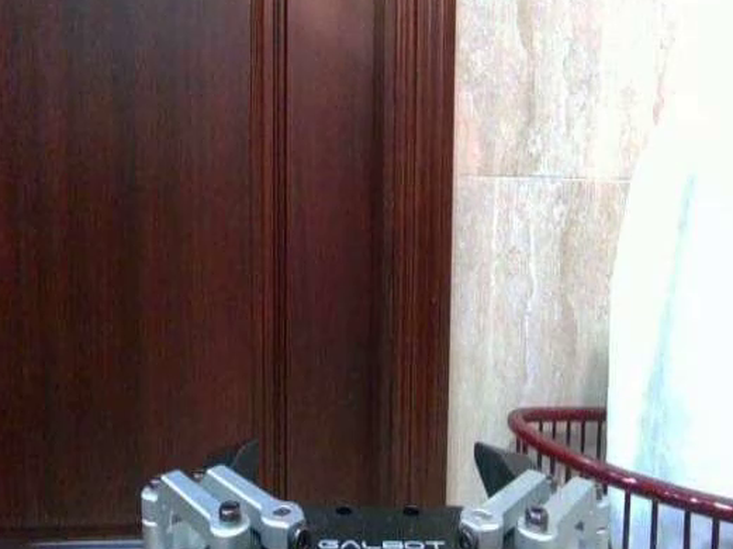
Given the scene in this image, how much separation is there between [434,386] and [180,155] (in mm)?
389

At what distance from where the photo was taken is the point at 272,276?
0.608 meters

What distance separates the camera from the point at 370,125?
613 millimetres

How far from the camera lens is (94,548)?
0.587 metres

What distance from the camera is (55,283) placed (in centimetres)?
57.8

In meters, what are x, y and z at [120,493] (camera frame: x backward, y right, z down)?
(-0.597, -0.336, 0.224)

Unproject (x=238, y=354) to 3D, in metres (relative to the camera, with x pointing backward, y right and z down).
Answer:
(-0.607, -0.173, 0.080)

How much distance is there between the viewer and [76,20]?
0.572 metres

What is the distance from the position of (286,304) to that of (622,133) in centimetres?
43.6

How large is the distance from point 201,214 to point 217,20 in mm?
188

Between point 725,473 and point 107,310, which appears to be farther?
point 107,310

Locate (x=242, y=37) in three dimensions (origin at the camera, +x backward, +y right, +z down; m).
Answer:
(-0.596, -0.161, -0.230)

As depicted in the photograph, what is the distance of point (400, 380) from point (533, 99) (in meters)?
0.284

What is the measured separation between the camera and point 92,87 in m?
0.576

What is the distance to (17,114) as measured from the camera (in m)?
0.566

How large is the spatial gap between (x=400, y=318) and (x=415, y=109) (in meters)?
0.174

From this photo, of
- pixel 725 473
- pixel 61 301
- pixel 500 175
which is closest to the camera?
pixel 725 473

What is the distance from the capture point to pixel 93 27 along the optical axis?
57.4cm

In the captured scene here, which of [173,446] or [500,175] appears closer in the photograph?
[500,175]

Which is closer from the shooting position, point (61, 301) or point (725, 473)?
point (725, 473)

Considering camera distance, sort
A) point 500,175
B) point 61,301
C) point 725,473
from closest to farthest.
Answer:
point 725,473 < point 500,175 < point 61,301

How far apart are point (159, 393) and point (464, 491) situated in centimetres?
40.5

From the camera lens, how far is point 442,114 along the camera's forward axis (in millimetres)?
505
